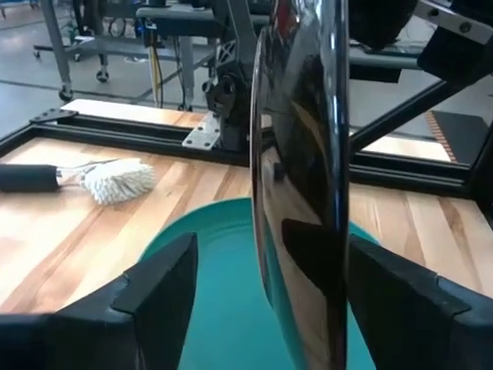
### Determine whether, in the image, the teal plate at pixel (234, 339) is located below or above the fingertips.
below

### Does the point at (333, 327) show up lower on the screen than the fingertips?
yes

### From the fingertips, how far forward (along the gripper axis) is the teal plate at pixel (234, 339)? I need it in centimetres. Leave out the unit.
12.3

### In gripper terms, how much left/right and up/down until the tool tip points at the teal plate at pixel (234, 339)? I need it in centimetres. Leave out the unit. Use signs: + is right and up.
[-1.4, -16.0]

